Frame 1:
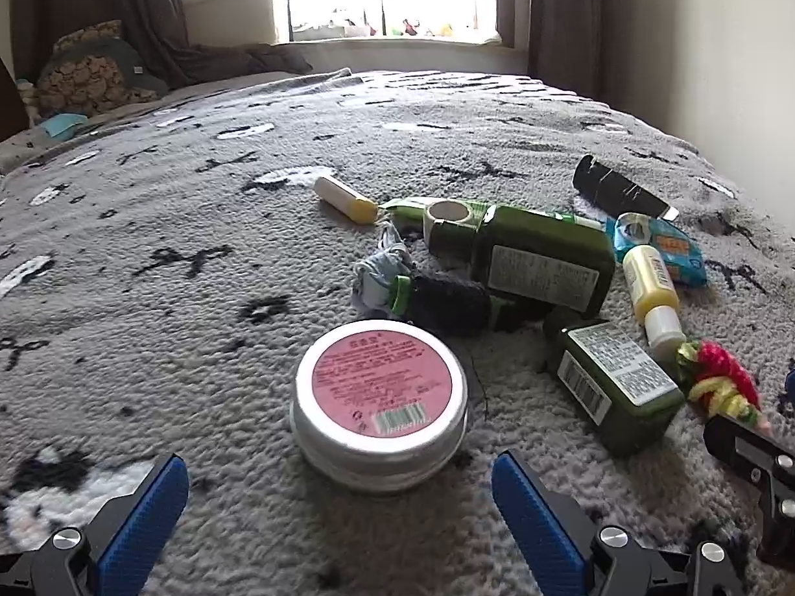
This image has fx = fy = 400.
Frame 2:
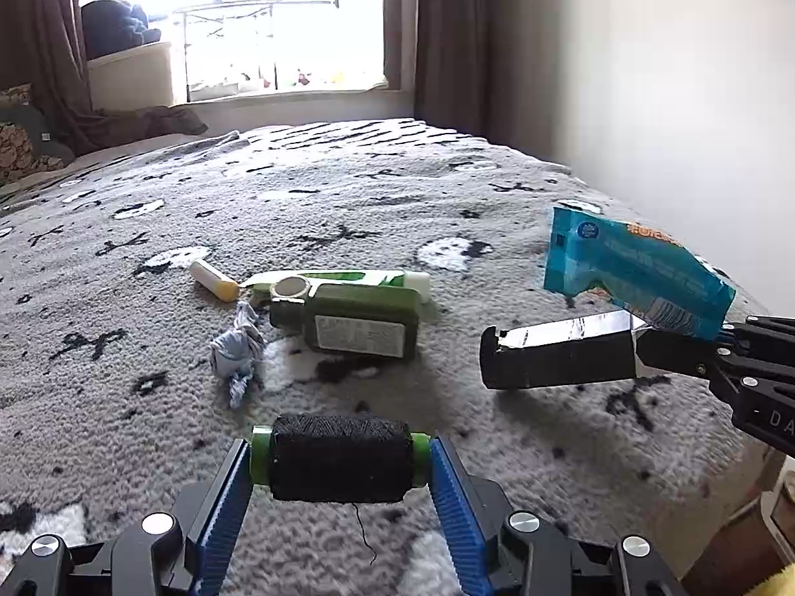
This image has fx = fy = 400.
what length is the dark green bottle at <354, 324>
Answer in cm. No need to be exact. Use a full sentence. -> Taking its longest dimension, the dark green bottle at <354, 324> measures about 11 cm.
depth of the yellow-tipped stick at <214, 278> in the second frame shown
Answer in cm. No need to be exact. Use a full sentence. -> Relative to the camera, the yellow-tipped stick at <214, 278> in the second frame shown sits at a depth of 36 cm.
